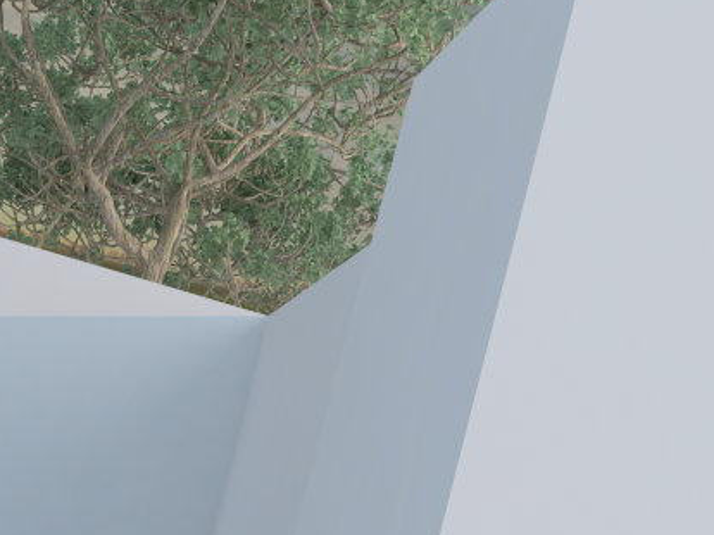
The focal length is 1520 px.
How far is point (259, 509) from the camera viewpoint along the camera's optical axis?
16.9 feet

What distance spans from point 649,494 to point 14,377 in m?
4.14

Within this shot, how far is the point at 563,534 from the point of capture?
219 centimetres

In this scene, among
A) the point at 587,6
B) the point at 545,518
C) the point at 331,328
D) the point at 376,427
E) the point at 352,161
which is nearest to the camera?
the point at 545,518

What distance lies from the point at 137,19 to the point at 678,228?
7491 mm

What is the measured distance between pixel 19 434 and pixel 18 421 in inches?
1.9

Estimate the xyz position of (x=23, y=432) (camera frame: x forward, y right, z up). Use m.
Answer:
(5.94, -1.32, -0.65)

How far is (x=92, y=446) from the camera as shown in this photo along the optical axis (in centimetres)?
600

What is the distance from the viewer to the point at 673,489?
2237 millimetres

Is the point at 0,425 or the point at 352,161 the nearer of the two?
the point at 0,425

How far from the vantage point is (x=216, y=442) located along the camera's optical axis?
612 cm

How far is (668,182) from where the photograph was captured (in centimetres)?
231

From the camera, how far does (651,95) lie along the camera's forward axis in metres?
2.33

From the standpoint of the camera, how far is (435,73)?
3102mm

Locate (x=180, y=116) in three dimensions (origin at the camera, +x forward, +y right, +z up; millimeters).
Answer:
(9454, -1092, 925)

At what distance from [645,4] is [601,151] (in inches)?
9.1

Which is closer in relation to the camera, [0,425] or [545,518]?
[545,518]

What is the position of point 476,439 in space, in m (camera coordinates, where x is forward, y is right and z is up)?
(2.18, 0.17, -0.24)

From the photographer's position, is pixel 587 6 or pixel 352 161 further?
pixel 352 161

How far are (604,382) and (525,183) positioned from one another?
0.31 metres

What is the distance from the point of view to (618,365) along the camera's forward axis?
2.25 meters

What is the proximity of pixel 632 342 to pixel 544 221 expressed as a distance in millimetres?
216

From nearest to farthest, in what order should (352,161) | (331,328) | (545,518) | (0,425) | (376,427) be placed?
1. (545,518)
2. (376,427)
3. (331,328)
4. (0,425)
5. (352,161)
